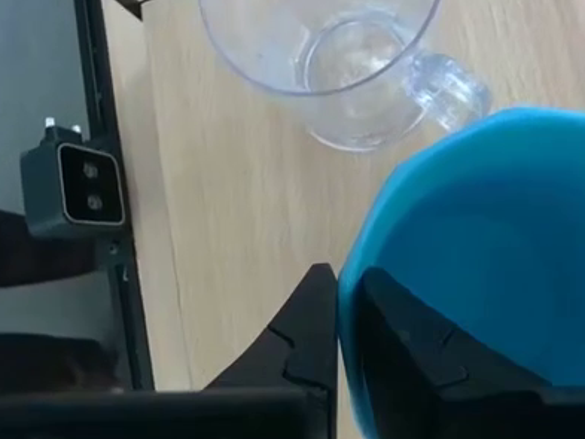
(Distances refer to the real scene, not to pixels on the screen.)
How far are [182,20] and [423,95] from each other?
13.0cm

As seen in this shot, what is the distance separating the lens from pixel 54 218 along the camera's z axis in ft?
0.788

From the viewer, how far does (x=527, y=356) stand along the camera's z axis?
13.6cm

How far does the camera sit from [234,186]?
23.2 centimetres

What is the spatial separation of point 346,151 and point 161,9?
12.8cm

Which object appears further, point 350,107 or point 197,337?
point 197,337

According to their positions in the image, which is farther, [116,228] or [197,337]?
[116,228]

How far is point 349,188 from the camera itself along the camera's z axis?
21.2 cm

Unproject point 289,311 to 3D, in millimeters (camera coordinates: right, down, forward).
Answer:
(0, 15, 81)

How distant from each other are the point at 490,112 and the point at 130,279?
211 millimetres

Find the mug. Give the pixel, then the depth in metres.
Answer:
(362, 64), 0.213 metres

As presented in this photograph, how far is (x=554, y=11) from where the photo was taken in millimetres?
192

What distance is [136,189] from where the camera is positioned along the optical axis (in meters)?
0.284

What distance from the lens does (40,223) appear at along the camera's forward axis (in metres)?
0.242

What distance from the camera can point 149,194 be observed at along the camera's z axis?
0.279 metres

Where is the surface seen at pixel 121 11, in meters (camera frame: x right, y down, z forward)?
(-0.106, -0.129, 0.299)

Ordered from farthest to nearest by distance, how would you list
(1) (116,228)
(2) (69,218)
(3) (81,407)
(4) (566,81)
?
1. (1) (116,228)
2. (2) (69,218)
3. (4) (566,81)
4. (3) (81,407)
